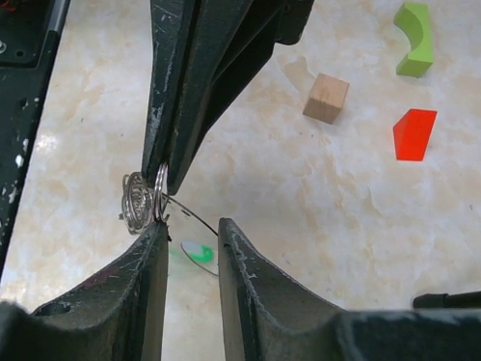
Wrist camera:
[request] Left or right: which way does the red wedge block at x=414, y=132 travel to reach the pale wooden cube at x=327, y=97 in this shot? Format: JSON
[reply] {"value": "left"}
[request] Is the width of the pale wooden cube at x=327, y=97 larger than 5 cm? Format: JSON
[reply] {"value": false}
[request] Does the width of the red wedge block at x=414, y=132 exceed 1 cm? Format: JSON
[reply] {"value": true}
